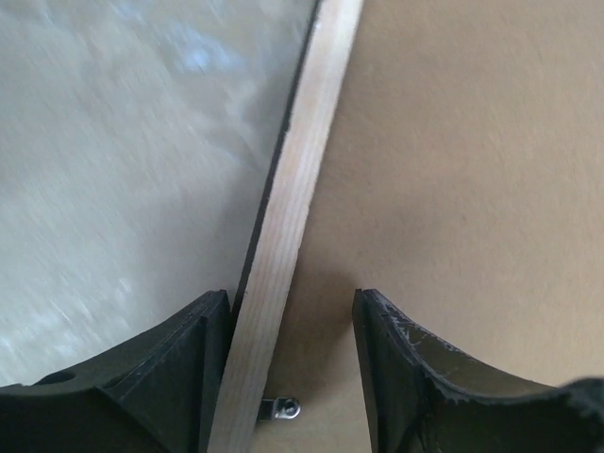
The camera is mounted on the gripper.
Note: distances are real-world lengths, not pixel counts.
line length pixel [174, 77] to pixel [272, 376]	11.4 centimeters
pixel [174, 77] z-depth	14.6 centimeters
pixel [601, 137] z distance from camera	18.0 centimeters
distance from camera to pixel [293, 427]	15.2 centimeters
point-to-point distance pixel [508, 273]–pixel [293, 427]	10.9 centimeters
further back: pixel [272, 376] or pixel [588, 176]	Pixel [588, 176]
